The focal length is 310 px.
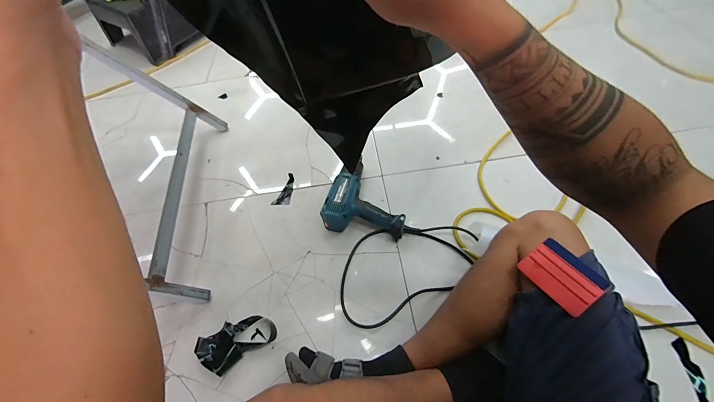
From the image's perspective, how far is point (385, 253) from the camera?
0.731m

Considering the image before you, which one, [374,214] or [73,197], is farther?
[374,214]

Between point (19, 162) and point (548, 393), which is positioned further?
point (548, 393)

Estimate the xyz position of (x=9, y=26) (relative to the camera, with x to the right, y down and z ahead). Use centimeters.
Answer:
(-15.4, -7.8, 13.7)

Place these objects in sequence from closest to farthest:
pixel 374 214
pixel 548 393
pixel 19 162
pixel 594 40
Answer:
pixel 19 162
pixel 548 393
pixel 374 214
pixel 594 40

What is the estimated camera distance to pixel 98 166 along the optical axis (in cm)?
17.6

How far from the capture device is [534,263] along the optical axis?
478 mm

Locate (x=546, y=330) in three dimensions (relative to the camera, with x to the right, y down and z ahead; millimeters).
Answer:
(272, 185, 442)

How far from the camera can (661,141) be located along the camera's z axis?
8.75 inches

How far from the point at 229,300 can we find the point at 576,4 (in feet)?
5.295

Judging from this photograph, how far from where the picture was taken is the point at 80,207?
155 millimetres

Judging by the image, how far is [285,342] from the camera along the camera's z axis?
25.03 inches

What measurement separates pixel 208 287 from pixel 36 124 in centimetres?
63.9

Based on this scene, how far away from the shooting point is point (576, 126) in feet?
0.695

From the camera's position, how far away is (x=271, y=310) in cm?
67.5

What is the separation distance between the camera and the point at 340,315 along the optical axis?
0.654 meters

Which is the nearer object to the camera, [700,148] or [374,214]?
[374,214]

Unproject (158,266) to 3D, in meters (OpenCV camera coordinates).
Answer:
(-0.412, 0.136, 0.641)

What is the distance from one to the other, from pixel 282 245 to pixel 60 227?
2.064 ft

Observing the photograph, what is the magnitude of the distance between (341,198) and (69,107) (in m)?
0.602

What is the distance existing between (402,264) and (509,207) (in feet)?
0.971

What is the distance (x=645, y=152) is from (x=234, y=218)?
815 millimetres

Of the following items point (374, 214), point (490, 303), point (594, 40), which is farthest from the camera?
point (594, 40)
